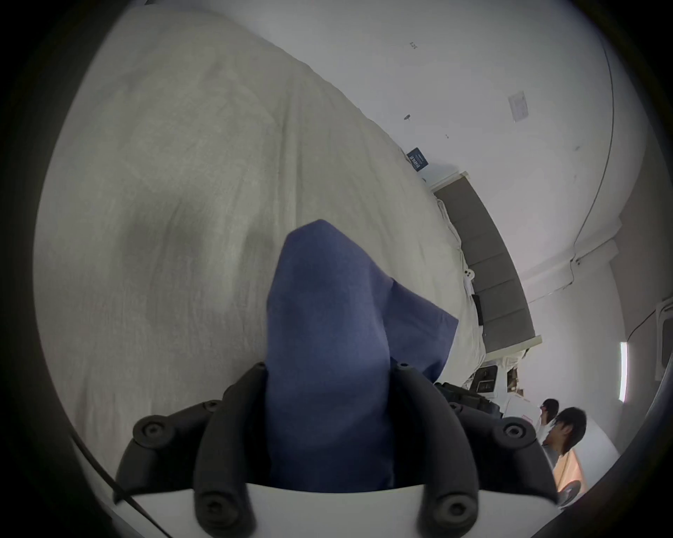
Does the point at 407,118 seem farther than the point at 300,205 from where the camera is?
Yes

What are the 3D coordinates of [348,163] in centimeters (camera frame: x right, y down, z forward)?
(1.9, -16.3, 27.8)

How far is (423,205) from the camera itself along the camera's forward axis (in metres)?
0.687

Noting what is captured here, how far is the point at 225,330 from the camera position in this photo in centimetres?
8.6

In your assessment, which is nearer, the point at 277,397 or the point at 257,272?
the point at 277,397

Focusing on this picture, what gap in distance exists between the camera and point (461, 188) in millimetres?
1130

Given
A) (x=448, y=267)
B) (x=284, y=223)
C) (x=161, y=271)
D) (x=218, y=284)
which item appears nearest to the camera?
(x=161, y=271)

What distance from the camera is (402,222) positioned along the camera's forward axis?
1.233 ft

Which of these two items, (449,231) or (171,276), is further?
(449,231)

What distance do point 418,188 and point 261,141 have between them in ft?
2.606

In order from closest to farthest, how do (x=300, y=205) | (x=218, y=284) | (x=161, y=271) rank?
(x=161, y=271), (x=218, y=284), (x=300, y=205)

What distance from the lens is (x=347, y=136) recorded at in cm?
33.7

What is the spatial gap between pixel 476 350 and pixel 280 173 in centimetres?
88.1

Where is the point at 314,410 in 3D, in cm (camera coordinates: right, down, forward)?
(-0.9, 6.0, 7.1)

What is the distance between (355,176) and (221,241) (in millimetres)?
235

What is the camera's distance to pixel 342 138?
30.8 centimetres

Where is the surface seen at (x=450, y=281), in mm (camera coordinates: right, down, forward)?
(368, 39, 580)

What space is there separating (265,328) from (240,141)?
0.487ft

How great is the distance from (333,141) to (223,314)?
293 millimetres

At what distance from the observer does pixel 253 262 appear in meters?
0.112

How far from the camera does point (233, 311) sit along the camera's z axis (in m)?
0.093

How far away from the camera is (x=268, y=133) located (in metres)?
0.162

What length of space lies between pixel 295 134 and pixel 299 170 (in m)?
0.066
